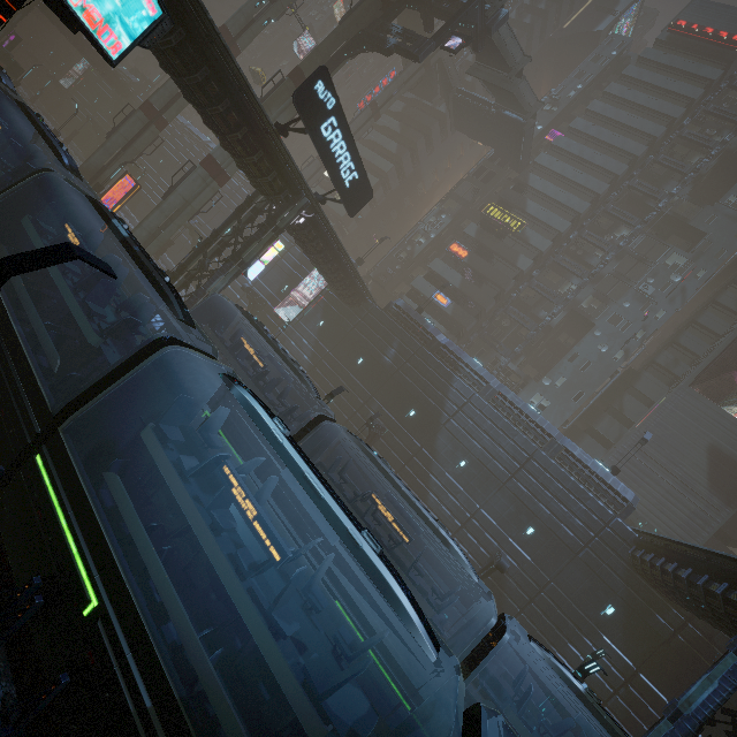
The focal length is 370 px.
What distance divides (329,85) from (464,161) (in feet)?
183

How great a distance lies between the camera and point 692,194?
43875 millimetres

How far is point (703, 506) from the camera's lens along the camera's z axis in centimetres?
3173

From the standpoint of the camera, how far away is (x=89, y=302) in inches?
354

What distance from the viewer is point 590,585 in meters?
23.6

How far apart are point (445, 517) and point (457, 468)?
3.68m

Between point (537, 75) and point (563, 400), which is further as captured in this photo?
point (537, 75)

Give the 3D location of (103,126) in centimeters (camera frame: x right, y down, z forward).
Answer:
(-4061, -3708, 5638)

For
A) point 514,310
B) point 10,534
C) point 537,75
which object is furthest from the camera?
point 537,75

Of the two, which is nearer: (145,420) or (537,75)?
(145,420)

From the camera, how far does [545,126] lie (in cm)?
4706

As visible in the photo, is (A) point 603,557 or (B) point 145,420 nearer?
(B) point 145,420

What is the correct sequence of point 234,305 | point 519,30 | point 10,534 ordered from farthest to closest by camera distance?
1. point 519,30
2. point 234,305
3. point 10,534

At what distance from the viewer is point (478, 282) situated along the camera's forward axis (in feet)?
139

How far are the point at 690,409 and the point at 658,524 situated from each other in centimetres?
1094

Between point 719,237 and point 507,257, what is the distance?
2152 centimetres

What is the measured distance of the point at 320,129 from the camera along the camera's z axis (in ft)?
56.3

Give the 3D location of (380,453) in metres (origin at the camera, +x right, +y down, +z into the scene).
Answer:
(0.98, 6.83, 29.75)

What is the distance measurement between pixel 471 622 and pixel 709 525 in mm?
32708

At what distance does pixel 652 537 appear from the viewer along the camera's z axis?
71.2ft

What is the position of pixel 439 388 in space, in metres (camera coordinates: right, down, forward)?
(5.74, 1.63, 29.84)

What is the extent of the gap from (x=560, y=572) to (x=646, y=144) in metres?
46.0

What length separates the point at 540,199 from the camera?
4303cm
